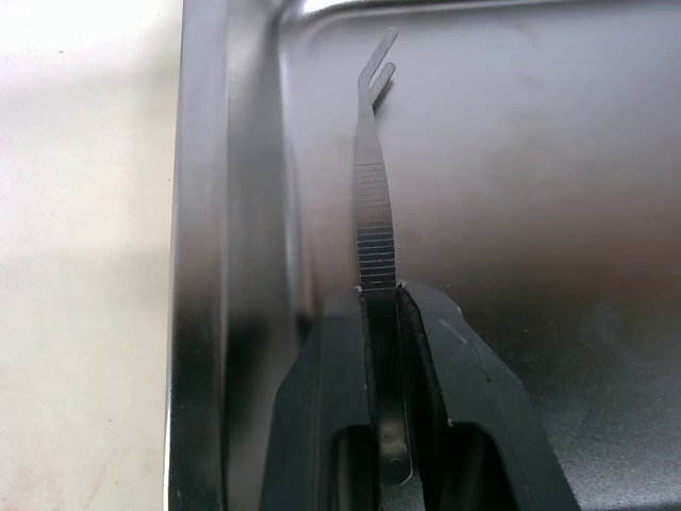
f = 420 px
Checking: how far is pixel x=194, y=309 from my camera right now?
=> Estimated at 86 mm.
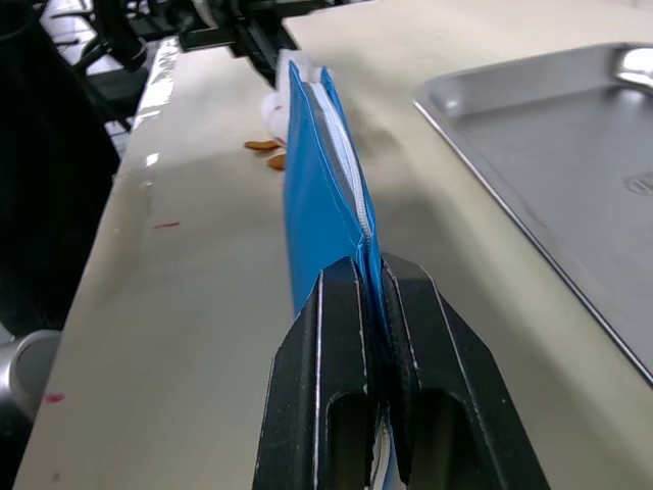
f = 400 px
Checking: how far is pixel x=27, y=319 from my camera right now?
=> Estimated at 767 mm.
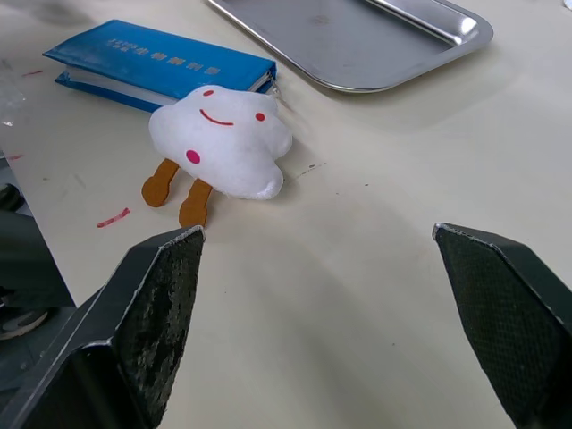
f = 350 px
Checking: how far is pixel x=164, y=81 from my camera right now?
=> Estimated at 258 mm.
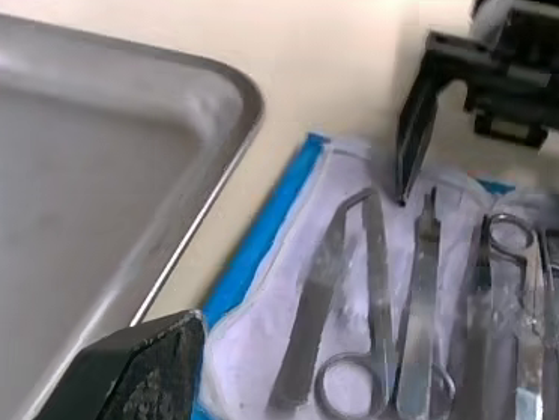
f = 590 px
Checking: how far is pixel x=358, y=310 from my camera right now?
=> Estimated at 211 mm.
